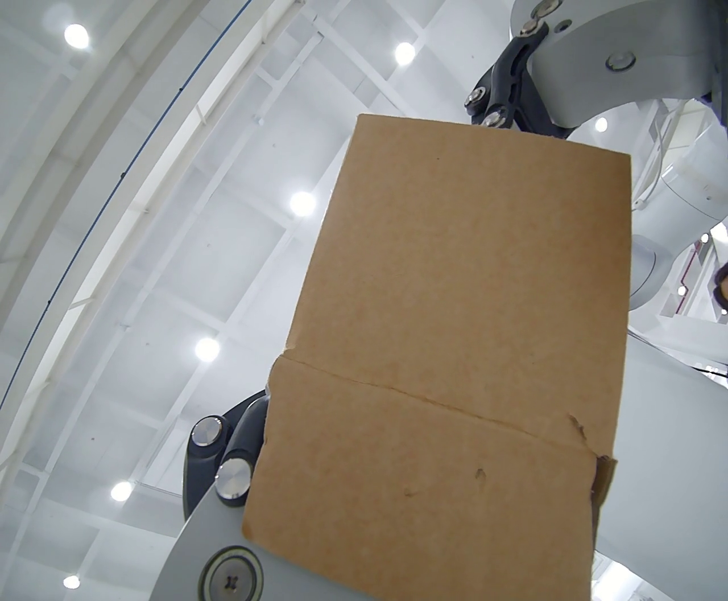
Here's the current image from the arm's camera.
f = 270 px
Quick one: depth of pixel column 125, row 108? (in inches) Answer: 114.1 inches
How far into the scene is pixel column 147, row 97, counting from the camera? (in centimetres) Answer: 291.8 centimetres
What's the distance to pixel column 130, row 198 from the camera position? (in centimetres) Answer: 293.0 centimetres
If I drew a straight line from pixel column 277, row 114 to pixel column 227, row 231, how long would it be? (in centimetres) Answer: 159.8 centimetres
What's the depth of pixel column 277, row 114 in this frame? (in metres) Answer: 3.319 metres
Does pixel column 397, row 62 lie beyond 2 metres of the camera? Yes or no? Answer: yes
